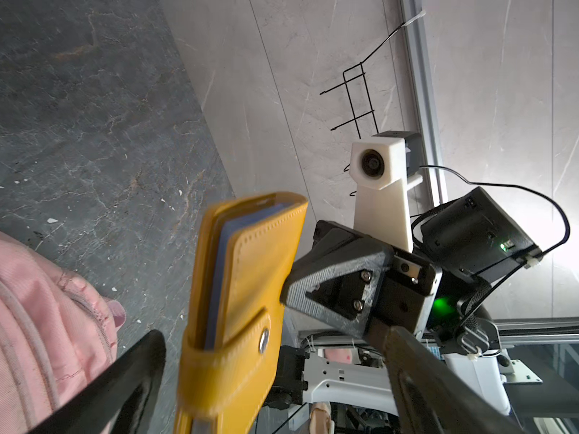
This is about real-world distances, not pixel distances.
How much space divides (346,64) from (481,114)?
0.293 meters

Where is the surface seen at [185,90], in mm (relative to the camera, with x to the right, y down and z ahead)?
(-235, -267, 521)

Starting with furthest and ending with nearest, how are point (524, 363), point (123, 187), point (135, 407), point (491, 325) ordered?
1. point (524, 363)
2. point (123, 187)
3. point (491, 325)
4. point (135, 407)

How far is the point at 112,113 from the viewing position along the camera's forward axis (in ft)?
1.139

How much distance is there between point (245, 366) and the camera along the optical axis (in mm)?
96

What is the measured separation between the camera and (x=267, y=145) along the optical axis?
2.070 ft

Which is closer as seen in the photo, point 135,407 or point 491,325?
point 135,407

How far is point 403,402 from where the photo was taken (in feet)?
0.289

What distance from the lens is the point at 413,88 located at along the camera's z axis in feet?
1.651

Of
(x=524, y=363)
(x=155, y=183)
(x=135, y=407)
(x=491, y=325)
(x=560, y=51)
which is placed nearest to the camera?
(x=135, y=407)

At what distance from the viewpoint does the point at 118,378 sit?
0.068 m

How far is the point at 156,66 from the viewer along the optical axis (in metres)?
0.450

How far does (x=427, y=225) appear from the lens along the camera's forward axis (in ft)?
0.791

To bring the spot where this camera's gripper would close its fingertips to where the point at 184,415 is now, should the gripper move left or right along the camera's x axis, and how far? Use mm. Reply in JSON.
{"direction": "left", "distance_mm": 29}

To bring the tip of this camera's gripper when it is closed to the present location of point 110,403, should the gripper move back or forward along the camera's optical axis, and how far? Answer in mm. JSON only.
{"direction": "back", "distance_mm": 31}

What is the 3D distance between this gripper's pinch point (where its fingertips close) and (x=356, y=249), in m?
0.097

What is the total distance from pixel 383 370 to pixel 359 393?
0.189 ft

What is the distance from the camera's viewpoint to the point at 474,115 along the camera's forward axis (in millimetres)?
513

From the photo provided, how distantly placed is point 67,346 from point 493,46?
2.442 feet

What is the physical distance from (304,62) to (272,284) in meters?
0.554

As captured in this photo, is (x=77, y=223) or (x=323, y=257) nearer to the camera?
(x=323, y=257)

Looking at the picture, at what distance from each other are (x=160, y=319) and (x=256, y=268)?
356 mm

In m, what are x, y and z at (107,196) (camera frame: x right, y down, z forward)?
(-0.251, -0.027, 0.319)

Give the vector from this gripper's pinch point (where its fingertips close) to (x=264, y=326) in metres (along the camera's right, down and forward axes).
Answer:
(-0.005, -0.002, 0.012)

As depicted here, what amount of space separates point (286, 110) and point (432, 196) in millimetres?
390

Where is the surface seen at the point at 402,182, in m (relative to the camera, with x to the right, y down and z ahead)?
(0.079, -0.023, 0.174)

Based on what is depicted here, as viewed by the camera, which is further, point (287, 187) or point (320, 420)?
point (320, 420)
